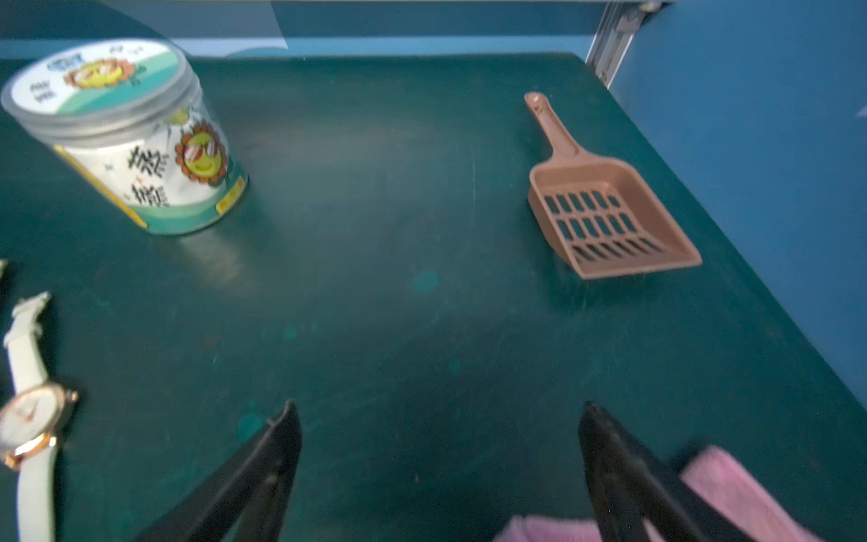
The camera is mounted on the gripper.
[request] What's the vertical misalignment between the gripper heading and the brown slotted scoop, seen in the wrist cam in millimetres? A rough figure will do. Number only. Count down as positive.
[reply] -4
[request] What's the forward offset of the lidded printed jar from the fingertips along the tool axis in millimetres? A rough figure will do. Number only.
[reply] 116
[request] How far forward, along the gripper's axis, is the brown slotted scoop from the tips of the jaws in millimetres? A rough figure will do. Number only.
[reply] 160
